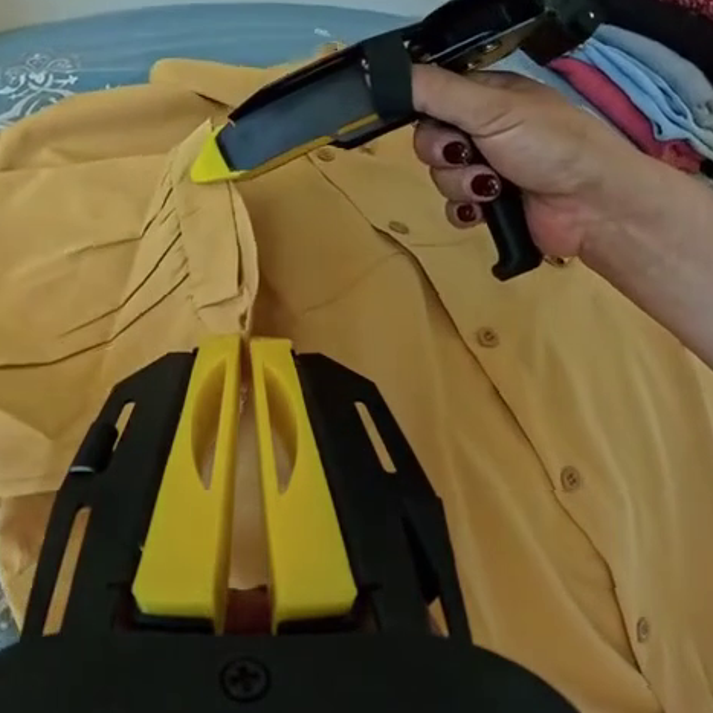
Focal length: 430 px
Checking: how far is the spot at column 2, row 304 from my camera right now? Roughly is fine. 204 mm
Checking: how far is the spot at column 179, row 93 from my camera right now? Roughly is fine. 334 mm
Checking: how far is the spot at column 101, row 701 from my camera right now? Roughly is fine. 37 mm
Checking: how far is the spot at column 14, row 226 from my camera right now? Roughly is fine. 227 mm
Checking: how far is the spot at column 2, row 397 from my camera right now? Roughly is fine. 175 mm
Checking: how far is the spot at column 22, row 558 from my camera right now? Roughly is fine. 143 mm
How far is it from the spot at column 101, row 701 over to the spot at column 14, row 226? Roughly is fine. 312 mm
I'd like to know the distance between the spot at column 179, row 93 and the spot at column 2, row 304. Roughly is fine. 260 mm
